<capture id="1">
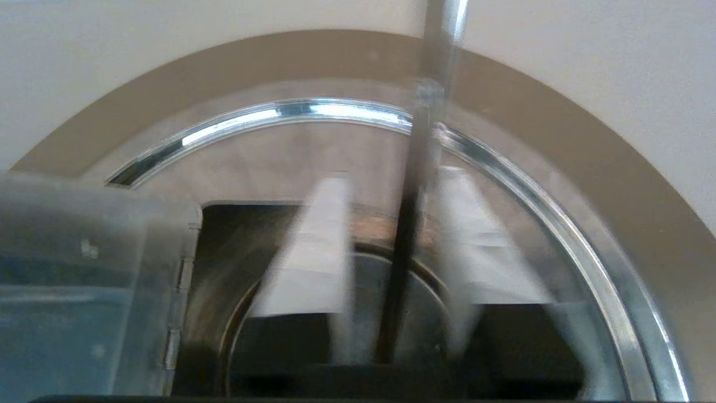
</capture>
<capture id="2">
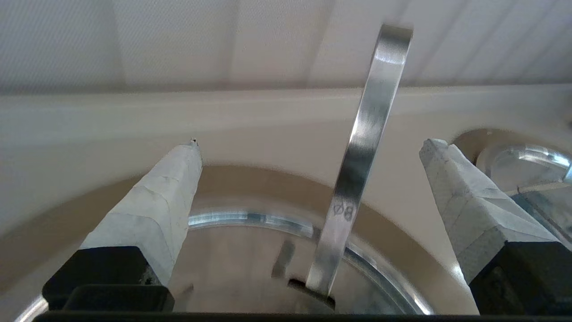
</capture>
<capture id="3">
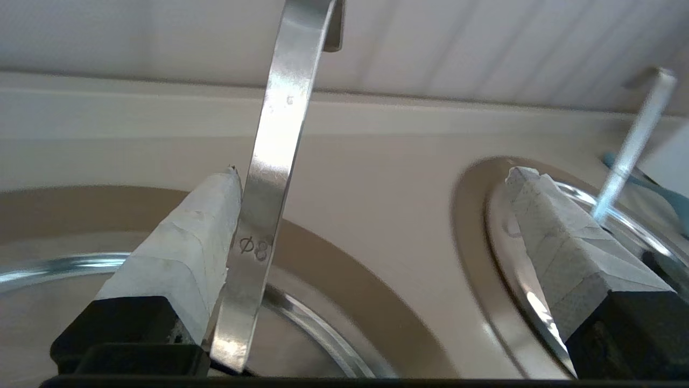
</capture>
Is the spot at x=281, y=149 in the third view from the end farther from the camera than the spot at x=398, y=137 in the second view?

no

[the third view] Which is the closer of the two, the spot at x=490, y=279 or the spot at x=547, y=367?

the spot at x=547, y=367

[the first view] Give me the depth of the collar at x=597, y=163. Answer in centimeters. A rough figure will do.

about 15 cm

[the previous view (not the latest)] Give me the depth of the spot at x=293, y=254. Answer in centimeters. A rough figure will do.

about 18 cm

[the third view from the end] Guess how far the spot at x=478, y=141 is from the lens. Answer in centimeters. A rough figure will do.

about 15 cm

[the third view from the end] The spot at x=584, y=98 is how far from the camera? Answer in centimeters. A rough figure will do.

about 16 cm

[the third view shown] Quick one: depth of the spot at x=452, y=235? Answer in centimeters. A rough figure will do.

about 24 cm

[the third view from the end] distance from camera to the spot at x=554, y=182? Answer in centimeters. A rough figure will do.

about 14 cm

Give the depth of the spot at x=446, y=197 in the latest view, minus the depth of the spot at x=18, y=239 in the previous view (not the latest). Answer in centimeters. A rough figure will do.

13 cm

